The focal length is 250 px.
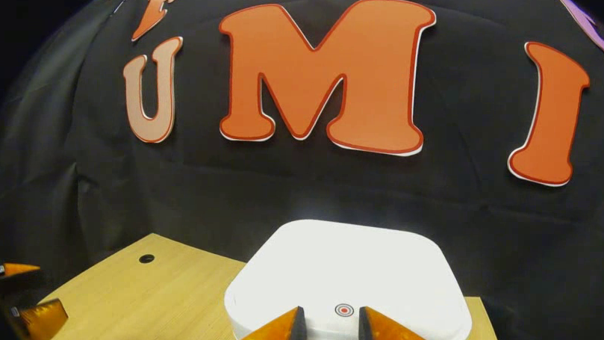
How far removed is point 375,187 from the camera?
334 mm

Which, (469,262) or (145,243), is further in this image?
(145,243)

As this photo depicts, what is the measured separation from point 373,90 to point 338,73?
0.173 ft

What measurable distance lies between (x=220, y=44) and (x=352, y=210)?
0.393 meters

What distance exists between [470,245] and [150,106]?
0.719m

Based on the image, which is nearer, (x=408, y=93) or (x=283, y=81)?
(x=408, y=93)

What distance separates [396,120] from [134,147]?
0.610m

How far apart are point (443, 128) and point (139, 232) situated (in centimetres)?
78.4

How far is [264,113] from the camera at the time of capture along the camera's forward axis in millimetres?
362

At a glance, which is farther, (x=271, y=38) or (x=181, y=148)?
(x=181, y=148)

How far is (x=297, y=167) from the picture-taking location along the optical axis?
0.373 m

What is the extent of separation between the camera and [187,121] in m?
0.430

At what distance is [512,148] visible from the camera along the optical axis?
235mm

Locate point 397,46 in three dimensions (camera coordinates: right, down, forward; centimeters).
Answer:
(11.2, -18.6, 25.1)

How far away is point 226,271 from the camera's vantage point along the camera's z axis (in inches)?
20.23

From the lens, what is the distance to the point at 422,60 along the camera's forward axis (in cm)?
25.2

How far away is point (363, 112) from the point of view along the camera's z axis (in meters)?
0.303

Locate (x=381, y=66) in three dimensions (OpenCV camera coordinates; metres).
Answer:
(0.096, -0.155, 0.271)

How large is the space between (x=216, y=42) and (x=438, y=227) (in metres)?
0.506

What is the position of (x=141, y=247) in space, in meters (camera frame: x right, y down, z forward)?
(-0.511, 0.239, 0.585)

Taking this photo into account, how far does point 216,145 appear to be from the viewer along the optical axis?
42.1 cm
